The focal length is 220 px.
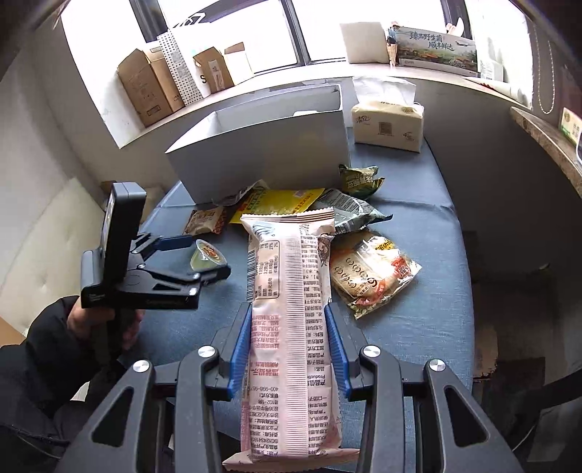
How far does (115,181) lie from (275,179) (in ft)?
3.813

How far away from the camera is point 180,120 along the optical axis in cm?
57.2

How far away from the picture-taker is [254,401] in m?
0.087

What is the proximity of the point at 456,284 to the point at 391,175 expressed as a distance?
0.199 meters

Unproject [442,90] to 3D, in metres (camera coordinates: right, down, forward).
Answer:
(0.341, -0.353, 0.302)

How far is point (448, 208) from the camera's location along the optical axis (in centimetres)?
24.2

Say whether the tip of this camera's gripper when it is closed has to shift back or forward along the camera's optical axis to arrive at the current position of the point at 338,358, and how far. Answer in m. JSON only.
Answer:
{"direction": "back", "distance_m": 0.050}

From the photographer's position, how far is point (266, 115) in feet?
1.386

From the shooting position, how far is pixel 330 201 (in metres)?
0.266

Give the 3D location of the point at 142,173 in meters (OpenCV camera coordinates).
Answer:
(-0.662, -0.359, 0.824)

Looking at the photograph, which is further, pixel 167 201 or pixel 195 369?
pixel 167 201

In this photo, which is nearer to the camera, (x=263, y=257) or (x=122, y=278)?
(x=263, y=257)

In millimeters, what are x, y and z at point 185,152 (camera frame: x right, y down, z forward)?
(-161, -157, 304)

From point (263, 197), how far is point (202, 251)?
11.5cm

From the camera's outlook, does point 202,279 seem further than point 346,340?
Yes

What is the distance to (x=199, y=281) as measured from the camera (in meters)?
0.213

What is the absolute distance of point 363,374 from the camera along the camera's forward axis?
0.067 metres

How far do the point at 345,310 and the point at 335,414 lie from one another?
12.5 cm

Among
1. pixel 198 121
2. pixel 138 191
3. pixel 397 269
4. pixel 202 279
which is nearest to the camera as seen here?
pixel 138 191

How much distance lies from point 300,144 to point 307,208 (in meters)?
0.091

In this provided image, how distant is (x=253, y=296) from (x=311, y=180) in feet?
0.783

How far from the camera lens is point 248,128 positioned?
0.261m

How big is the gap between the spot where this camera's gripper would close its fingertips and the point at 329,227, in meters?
0.060

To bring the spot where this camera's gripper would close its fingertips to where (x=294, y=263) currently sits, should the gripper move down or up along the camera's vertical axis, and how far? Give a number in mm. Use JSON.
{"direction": "up", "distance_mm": 30}

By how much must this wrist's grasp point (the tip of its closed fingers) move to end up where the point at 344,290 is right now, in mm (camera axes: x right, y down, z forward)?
(52, -1, 70)

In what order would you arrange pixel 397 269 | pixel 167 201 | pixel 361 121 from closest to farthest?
1. pixel 397 269
2. pixel 361 121
3. pixel 167 201

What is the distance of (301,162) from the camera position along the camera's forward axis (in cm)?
29.4
